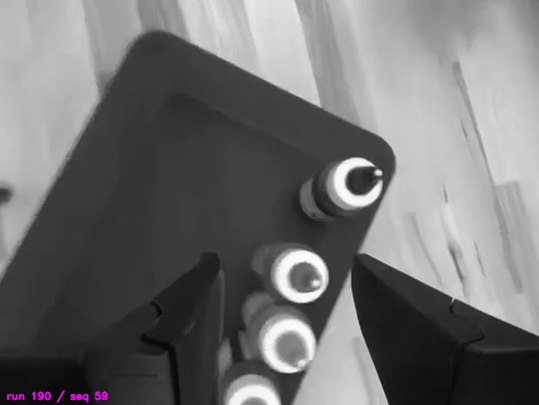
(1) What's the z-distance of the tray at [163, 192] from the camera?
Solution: 28.2 cm
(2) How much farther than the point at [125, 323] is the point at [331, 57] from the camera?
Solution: 25.0 cm
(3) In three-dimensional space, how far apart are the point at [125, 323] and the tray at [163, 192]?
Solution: 22.7 cm
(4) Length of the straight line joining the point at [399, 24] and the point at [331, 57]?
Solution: 7.2 cm
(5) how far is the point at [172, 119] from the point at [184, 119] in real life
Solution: 1.0 cm
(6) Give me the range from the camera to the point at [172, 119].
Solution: 28.9 cm
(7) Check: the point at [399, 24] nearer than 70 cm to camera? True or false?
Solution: True
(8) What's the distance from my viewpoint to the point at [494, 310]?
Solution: 30.7 cm
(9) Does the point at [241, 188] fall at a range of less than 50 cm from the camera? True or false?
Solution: True
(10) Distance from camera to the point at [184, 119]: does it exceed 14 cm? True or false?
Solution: True
